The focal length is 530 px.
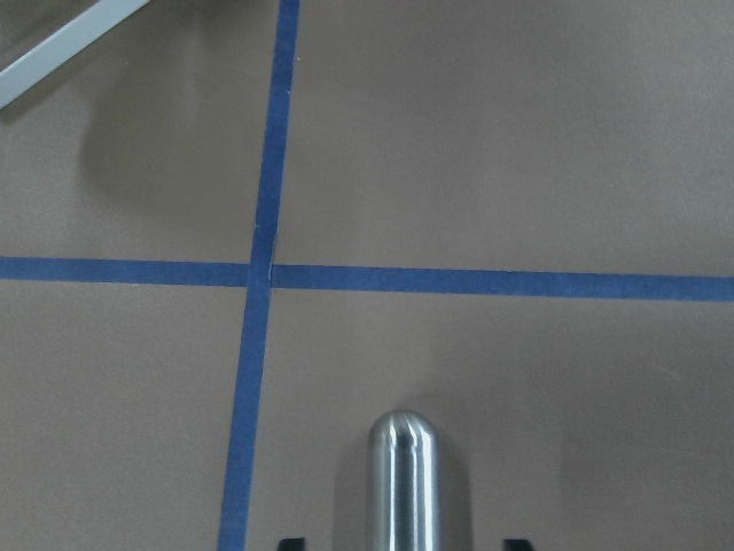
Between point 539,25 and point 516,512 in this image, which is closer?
point 516,512

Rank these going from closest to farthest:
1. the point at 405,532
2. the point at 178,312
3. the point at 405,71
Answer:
the point at 405,532 → the point at 178,312 → the point at 405,71

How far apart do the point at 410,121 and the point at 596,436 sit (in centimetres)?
14.4

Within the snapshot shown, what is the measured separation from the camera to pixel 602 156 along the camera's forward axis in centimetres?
21.7

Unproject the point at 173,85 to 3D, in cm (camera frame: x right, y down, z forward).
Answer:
(-8.8, -8.8, 24.2)

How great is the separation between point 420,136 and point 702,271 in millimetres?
122

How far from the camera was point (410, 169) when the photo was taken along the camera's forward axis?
222mm

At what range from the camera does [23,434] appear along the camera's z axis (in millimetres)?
206

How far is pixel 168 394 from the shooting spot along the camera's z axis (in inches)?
8.10

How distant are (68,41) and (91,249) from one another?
10.1 centimetres

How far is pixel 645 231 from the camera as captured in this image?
20.8 cm

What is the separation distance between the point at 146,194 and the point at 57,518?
5.14 inches

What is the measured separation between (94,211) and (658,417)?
9.35 inches

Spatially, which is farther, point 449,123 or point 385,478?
point 449,123

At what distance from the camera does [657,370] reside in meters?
0.194

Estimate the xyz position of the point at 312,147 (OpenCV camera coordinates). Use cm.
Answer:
(-2.4, -5.6, 22.9)

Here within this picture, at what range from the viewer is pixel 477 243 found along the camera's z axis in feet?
0.696

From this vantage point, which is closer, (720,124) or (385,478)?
(385,478)

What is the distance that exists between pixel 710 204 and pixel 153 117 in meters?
0.236

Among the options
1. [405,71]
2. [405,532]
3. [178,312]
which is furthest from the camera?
[405,71]

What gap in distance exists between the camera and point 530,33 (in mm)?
234

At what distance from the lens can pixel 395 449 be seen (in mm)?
192

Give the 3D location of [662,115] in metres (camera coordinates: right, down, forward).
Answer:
(0.122, -0.067, 0.220)
